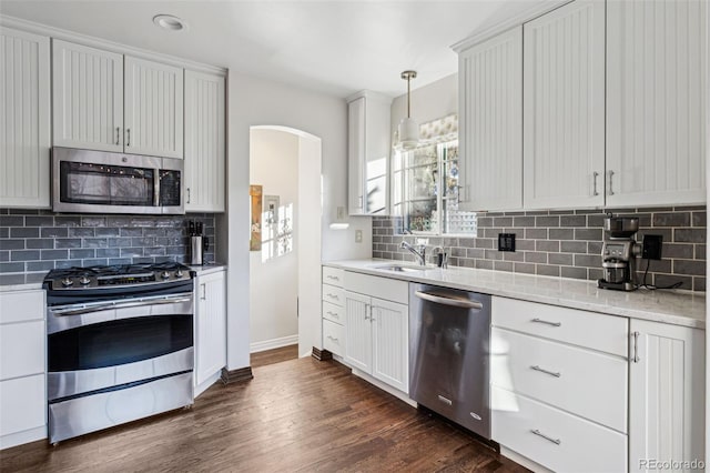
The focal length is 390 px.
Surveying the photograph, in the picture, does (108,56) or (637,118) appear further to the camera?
(108,56)

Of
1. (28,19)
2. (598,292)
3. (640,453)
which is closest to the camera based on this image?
(640,453)

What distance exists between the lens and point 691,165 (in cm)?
169

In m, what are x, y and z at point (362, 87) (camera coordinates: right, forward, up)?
(0.07, 3.52, 1.35)

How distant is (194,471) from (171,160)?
6.78ft

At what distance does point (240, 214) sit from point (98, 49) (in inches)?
57.9

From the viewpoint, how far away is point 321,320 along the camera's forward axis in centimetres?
368

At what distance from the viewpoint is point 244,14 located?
2.29 m

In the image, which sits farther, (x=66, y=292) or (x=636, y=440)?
(x=66, y=292)

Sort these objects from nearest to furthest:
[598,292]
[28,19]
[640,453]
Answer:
1. [640,453]
2. [598,292]
3. [28,19]

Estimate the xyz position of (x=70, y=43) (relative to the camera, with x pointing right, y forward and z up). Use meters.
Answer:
(-1.88, 2.57, 1.27)

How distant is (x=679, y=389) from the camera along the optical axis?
149 cm

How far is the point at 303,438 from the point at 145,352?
1.19 m

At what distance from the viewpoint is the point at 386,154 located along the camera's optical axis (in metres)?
3.82

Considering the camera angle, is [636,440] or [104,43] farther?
[104,43]

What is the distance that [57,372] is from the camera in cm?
230

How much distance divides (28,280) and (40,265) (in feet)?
1.34

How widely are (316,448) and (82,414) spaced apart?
1.44m

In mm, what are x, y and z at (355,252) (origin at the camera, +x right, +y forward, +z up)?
(6, 3959, -164)

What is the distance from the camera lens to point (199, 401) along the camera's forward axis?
111 inches

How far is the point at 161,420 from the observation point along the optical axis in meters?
2.55

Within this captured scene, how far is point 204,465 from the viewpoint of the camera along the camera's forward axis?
2049 mm

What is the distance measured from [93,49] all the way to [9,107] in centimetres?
64
